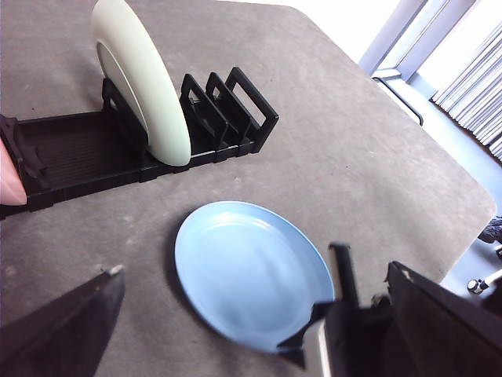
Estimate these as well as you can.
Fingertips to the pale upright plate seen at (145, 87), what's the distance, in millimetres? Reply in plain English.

approx 267 mm

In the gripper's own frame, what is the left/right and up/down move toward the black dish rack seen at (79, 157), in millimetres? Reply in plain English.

To center the black dish rack seen at (79, 157) on the tool axis, the gripper moves 218 mm to the left and 46 mm down.

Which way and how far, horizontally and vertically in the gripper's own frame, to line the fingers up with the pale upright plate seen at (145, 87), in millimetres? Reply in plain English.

Move the gripper 105 mm to the left and 43 mm up.

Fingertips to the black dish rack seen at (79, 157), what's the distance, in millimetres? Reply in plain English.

approx 388 mm

